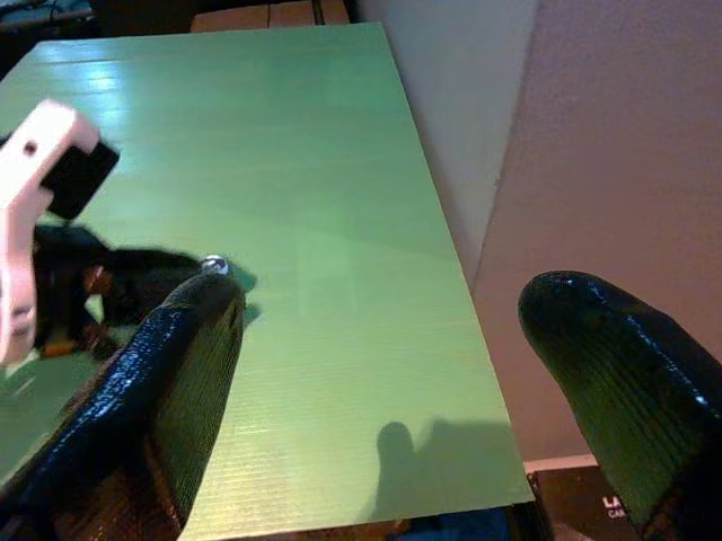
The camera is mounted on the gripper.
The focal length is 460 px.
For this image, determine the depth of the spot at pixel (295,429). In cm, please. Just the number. 23.3
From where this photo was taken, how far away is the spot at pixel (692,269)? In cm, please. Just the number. 32.7
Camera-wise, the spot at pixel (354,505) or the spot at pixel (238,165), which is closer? spot at pixel (354,505)
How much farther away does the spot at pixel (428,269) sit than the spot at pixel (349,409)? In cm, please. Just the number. 6.3
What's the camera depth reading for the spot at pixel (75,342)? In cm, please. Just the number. 22.1
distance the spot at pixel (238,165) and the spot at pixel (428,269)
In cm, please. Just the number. 19.4
